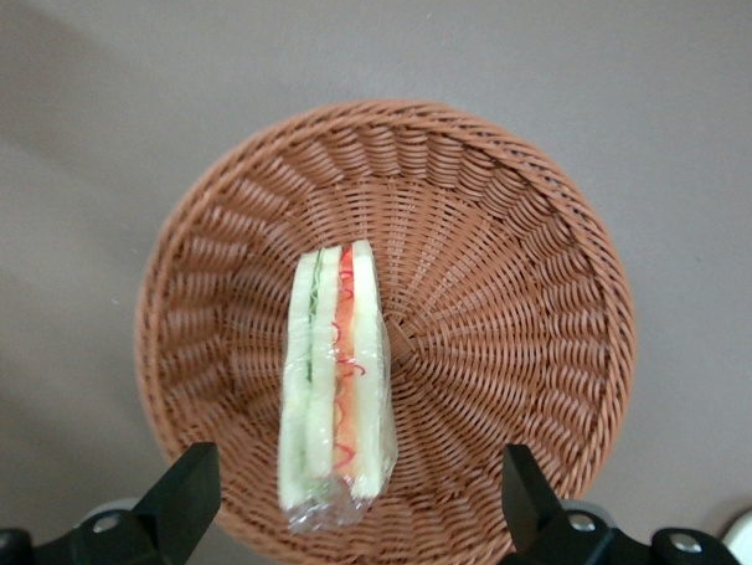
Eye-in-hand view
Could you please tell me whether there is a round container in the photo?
Yes, there is.

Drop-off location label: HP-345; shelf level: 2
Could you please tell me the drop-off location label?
The drop-off location label is HP-345.

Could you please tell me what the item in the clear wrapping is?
It is a sandwich with white bread and green and orange-red fillings.

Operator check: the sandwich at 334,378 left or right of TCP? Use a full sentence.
The sandwich at 334,378 is positioned to the gripper's left.

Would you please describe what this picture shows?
A wrapped sandwich lies in a round, brown woven basket on a grey surface, with two black gripper fingers at the lower edge.

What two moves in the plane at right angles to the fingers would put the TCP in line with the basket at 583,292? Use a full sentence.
Centering the claw on the basket at 583,292 means moving it 123mm to the right and 34mm up.

